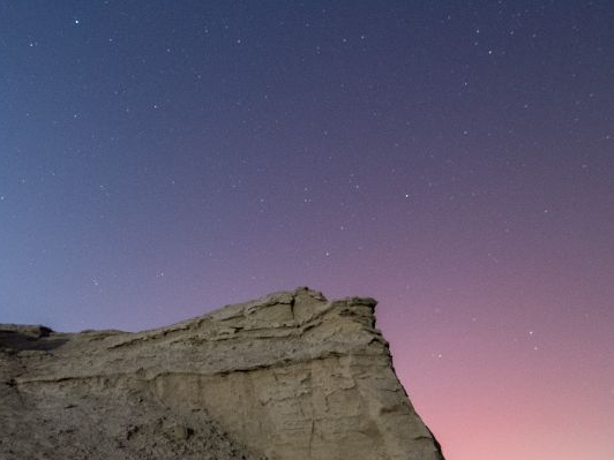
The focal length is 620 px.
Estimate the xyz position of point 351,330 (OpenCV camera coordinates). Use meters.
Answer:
(1.18, 3.05, 18.69)

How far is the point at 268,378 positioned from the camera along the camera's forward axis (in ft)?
59.0

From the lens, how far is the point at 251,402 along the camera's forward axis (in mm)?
17829

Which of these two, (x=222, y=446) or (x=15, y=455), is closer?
(x=15, y=455)

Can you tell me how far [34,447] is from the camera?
44.4 ft

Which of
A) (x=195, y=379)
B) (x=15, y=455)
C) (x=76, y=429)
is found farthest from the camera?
(x=195, y=379)

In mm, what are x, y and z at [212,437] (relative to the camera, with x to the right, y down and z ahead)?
(-2632, 5828, 16712)

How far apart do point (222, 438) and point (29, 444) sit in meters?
5.38

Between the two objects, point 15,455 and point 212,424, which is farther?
point 212,424

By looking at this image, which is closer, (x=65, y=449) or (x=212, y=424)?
(x=65, y=449)

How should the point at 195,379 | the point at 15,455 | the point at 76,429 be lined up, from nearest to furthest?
the point at 15,455 < the point at 76,429 < the point at 195,379

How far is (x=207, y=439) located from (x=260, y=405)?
195 cm

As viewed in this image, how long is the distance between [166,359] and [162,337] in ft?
5.12

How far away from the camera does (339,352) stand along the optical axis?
17.7 m

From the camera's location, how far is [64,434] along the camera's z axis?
48.3ft

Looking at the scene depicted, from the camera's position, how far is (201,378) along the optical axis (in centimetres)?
1817

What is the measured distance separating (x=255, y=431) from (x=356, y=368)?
337 centimetres

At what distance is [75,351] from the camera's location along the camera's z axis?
21.3 m

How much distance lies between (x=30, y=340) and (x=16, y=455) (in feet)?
37.7

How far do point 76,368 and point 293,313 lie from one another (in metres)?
7.22

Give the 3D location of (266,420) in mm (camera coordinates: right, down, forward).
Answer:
(-1229, 5511, 17524)

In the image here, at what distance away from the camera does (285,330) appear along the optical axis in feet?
64.1

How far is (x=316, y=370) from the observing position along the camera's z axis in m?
17.7
